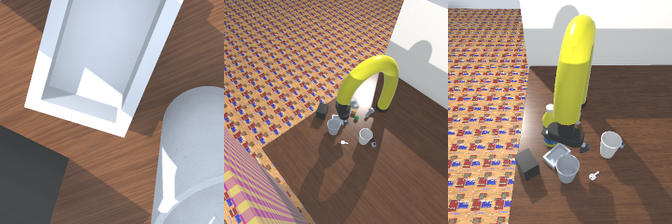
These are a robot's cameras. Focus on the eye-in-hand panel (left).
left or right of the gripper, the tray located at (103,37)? Left.
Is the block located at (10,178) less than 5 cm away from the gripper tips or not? No.
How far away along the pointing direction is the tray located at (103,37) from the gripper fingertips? 3 in.
